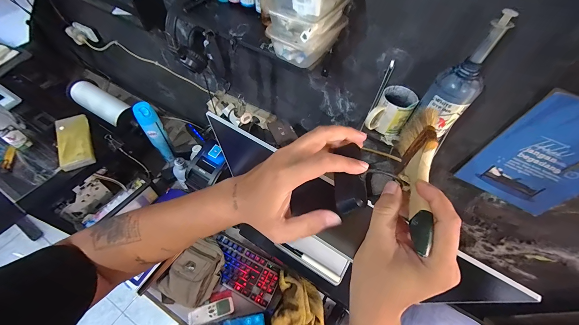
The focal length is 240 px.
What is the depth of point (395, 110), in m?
0.561
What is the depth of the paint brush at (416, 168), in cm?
27.0
